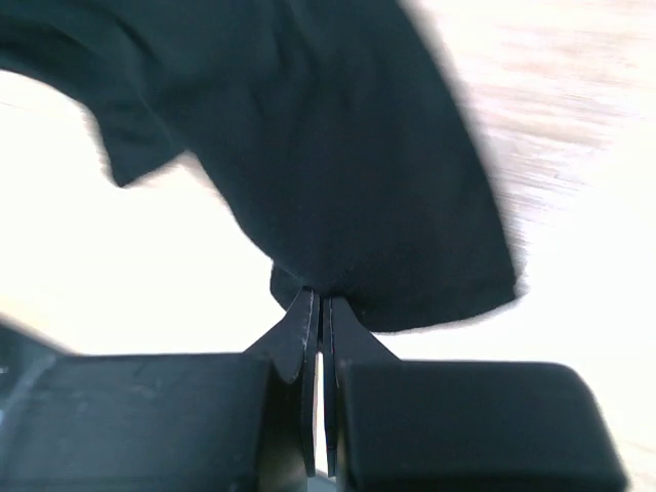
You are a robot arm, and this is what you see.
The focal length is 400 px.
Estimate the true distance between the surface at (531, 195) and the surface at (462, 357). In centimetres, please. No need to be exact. 11 centimetres
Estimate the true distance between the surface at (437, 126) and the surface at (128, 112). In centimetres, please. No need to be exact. 24 centimetres
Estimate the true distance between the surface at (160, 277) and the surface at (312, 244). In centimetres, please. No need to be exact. 15 centimetres
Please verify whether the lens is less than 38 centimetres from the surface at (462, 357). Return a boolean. True
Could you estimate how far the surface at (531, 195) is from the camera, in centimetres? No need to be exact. 24 centimetres
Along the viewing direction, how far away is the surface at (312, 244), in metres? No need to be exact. 0.27 metres
